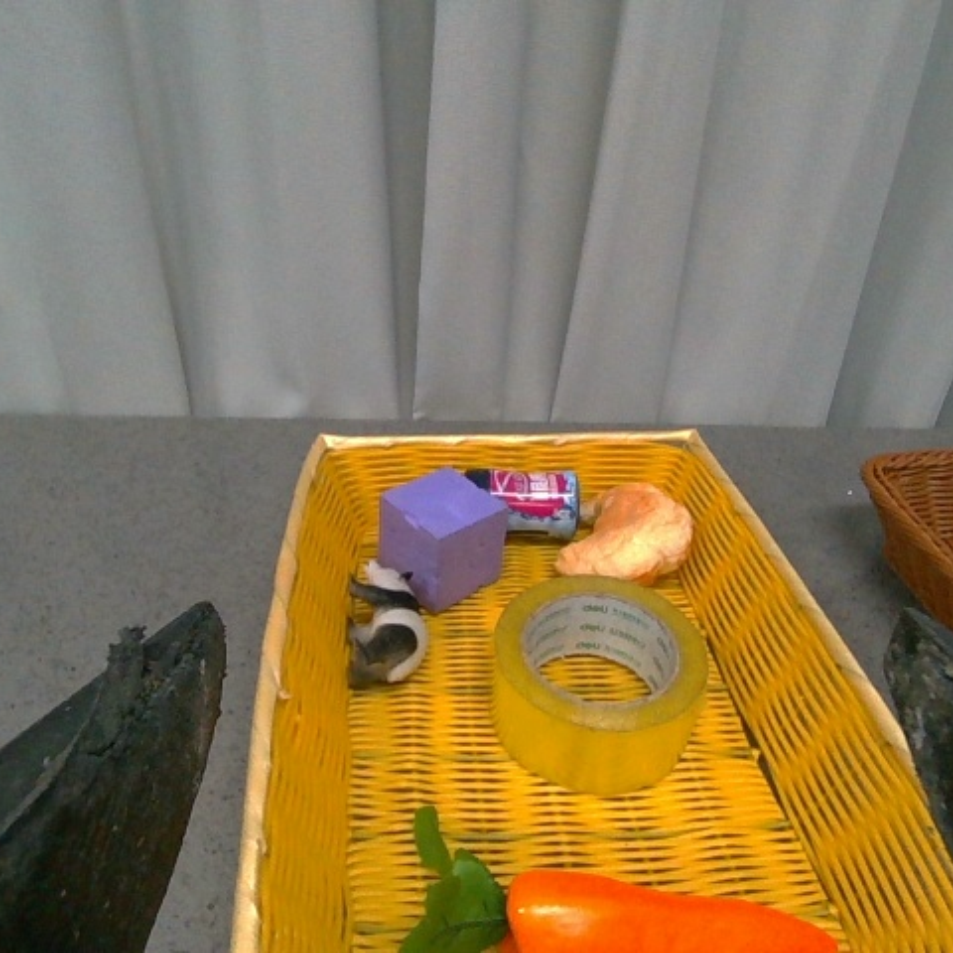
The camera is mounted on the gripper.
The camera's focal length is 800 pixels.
How far is it from the fingertips to the tape located at (600, 681) (metres)? A rough figure will do. Tell me briefly. -> Roughly 0.37 m.
